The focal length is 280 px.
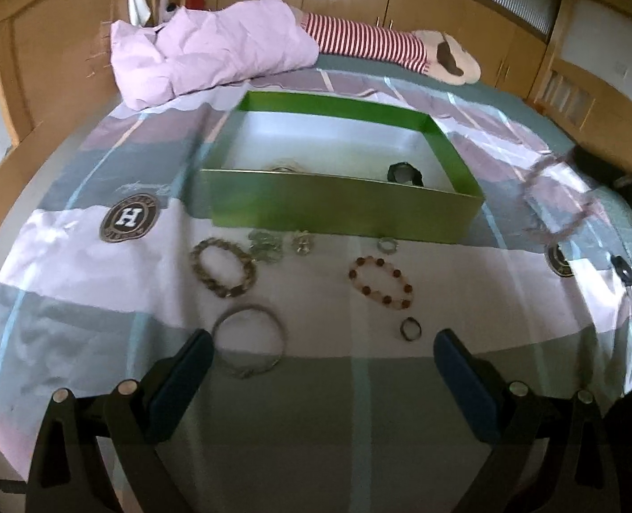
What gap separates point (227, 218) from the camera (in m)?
0.259

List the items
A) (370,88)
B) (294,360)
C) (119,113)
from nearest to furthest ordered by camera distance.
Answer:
(294,360) → (119,113) → (370,88)

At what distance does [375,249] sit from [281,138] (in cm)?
22.6

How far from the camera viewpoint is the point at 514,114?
78.6 cm

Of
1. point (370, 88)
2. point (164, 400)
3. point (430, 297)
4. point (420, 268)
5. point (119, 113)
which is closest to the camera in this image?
point (164, 400)

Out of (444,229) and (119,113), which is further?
(119,113)

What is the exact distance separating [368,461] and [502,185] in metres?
0.459

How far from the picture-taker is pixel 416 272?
0.856 ft

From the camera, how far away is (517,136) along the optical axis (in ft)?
1.964

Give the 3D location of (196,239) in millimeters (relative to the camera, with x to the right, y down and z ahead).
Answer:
(-118, -17, 254)

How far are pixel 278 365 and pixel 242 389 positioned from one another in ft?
0.110

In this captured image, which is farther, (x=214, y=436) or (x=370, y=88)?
(x=370, y=88)

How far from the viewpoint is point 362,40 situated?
0.802 m

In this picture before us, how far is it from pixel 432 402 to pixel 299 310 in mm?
135

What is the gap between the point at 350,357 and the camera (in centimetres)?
20.3

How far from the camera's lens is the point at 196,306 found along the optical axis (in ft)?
0.690

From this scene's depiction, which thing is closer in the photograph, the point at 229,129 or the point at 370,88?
the point at 229,129

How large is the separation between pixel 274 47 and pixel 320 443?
752mm

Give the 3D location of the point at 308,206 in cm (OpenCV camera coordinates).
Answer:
(-0.7, -4.6, 24.8)

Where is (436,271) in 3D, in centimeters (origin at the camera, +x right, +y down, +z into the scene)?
(12.4, 1.5, 26.5)

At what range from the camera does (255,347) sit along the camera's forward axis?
0.656 ft

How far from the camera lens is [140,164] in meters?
0.320

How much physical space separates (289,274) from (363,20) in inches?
50.74
